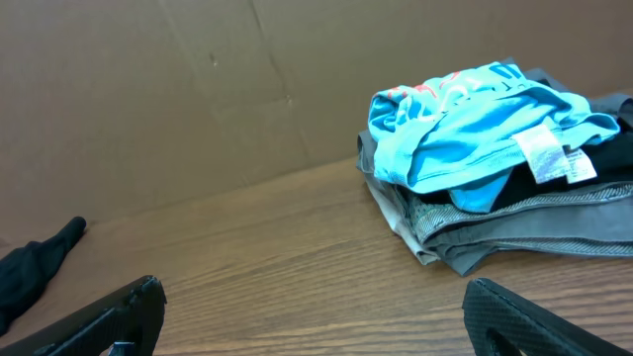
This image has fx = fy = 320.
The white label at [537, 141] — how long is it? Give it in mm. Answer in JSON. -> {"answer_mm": 46}
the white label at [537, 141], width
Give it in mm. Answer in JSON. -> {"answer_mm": 28}
